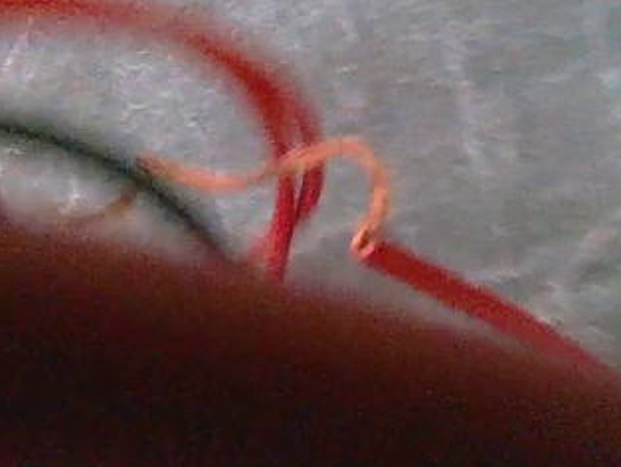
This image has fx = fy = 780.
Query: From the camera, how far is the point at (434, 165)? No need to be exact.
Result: 11cm
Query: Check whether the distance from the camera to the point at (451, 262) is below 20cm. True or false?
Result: true
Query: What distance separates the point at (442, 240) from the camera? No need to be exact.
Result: 11cm
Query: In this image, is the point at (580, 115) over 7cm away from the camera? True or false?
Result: true
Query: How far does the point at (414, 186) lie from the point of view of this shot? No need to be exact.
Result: 12cm
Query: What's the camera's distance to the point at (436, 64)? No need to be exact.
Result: 11cm
